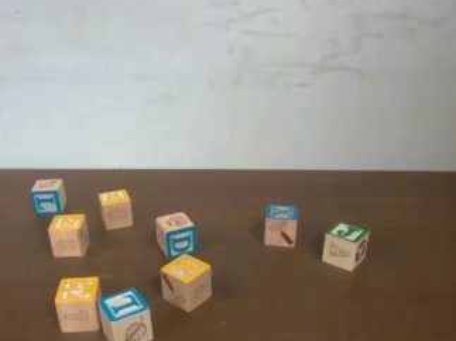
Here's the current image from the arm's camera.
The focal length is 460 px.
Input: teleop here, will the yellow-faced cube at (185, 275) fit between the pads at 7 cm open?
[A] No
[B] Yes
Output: B
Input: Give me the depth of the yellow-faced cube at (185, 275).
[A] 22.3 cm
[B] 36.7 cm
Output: B
